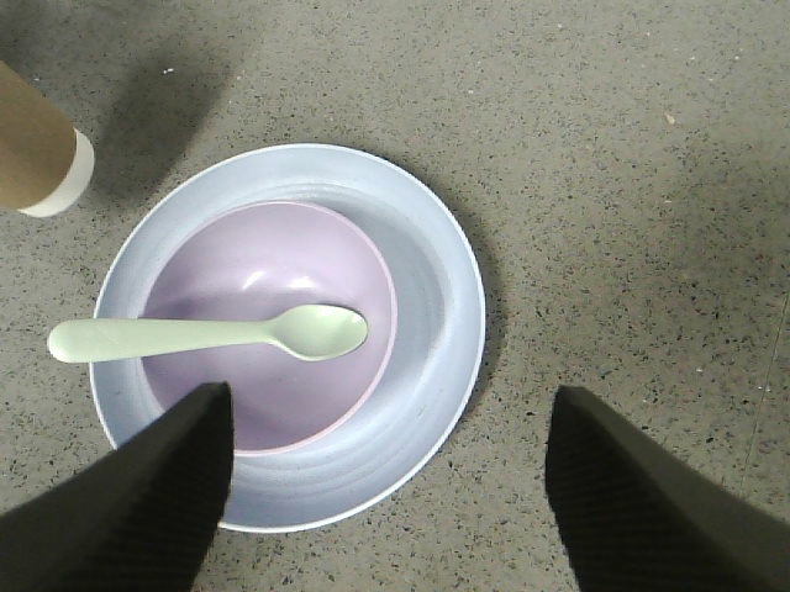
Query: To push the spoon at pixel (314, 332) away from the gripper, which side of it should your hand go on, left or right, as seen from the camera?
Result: right
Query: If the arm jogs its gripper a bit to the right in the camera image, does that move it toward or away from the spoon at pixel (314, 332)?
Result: away from
